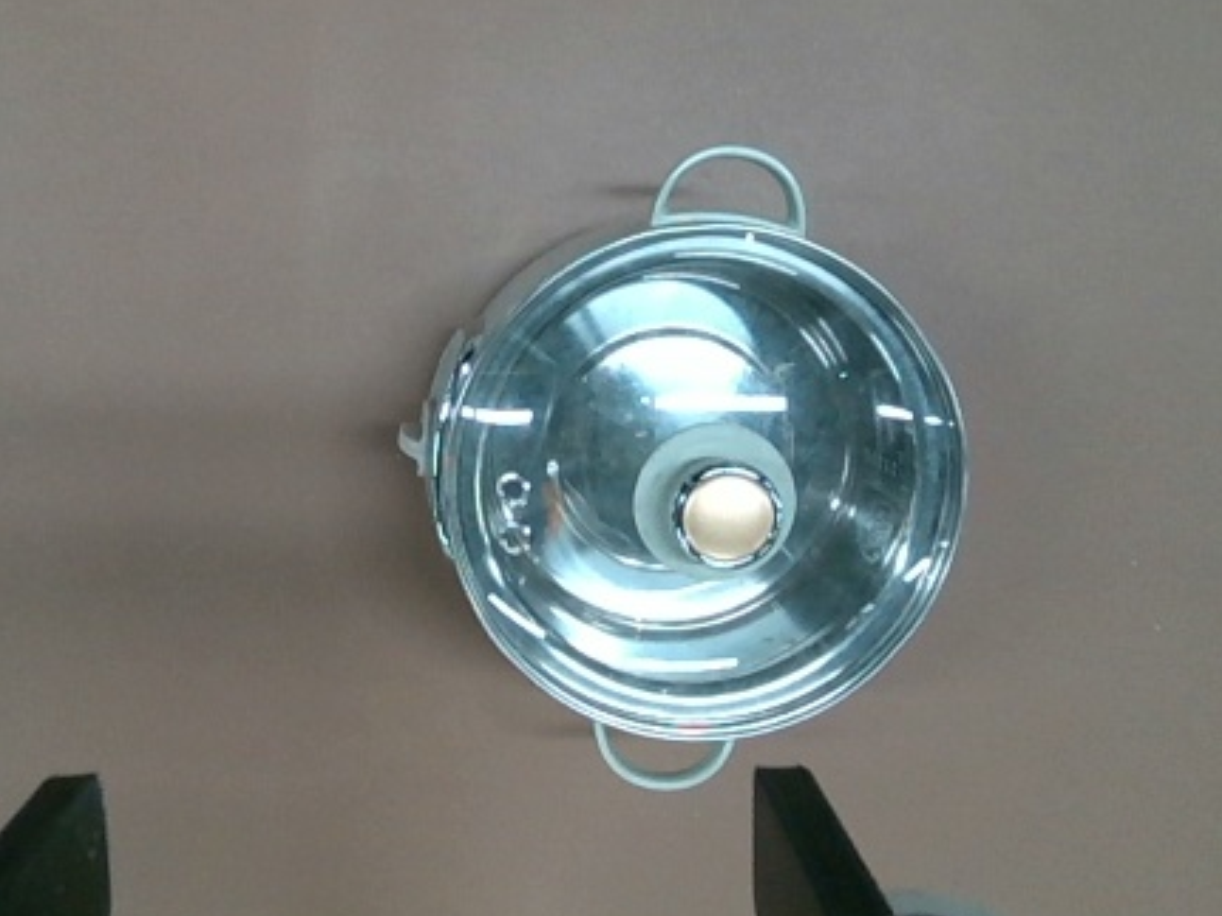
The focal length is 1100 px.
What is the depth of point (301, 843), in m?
0.668
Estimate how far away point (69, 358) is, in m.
0.629
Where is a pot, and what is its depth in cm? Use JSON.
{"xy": [687, 440], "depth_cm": 47.7}
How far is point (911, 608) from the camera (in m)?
0.526
